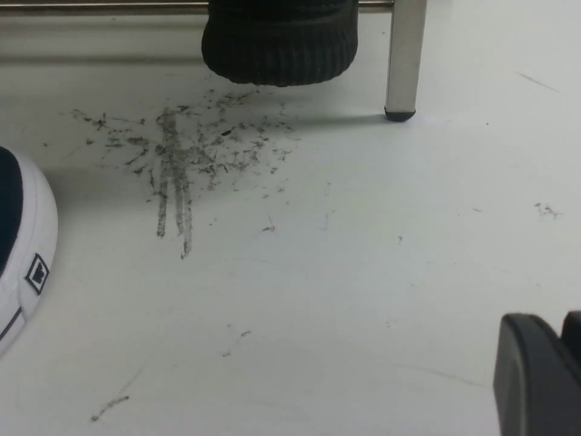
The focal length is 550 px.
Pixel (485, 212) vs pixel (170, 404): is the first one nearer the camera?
Nope
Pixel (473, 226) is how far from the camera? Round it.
Approximately 30 cm
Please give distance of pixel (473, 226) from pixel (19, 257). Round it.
Approximately 24 cm
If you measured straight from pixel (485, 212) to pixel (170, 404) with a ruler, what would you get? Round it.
Approximately 20 cm
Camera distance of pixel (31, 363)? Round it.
Approximately 26 cm
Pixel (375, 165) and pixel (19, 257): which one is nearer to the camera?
Pixel (19, 257)
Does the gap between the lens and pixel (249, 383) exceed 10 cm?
Yep
